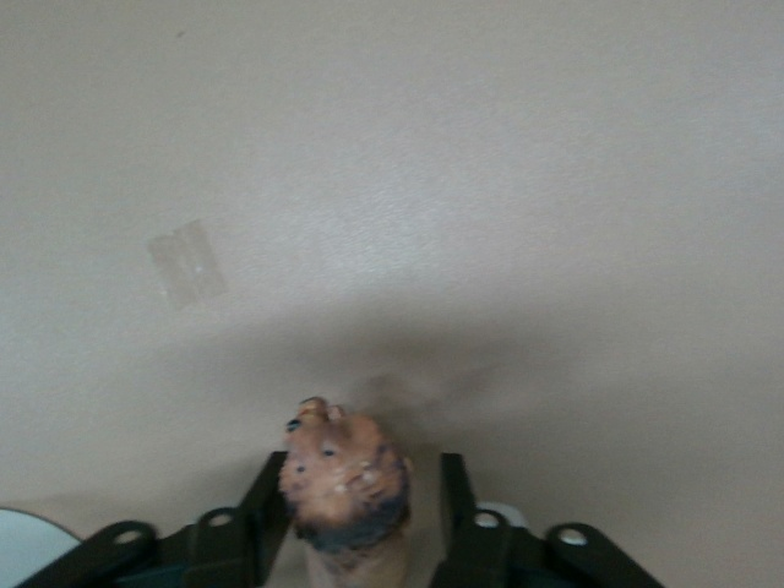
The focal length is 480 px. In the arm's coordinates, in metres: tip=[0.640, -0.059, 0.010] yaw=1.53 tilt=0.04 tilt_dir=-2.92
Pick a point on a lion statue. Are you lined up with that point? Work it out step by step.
Lion statue: pixel (346, 478)
Spot straight below the gripper: (366, 478)
Gap right in the image: about -0.001 m
Gap up in the image: about 0.023 m
Image right, in the arm's axes = (cos(yaw), sin(yaw)) = (cos(1.53), sin(1.53)) = (0.041, 0.999)
Image up, in the arm's axes = (-sin(yaw), cos(yaw)) = (-0.999, 0.041)
Move = gap right * image right + gap up * image up = -0.001 * (0.041, 0.999) + 0.023 * (-0.999, 0.041) = (-0.023, 0.000) m
Goal = tip + move = (0.640, -0.059) + (-0.023, 0.000) = (0.617, -0.059) m
Distance to move = sqrt((-0.023)^2 + 0.000^2) = 0.023 m
Lined up (within 0.02 m)? 0.023 >= 0.02, so no
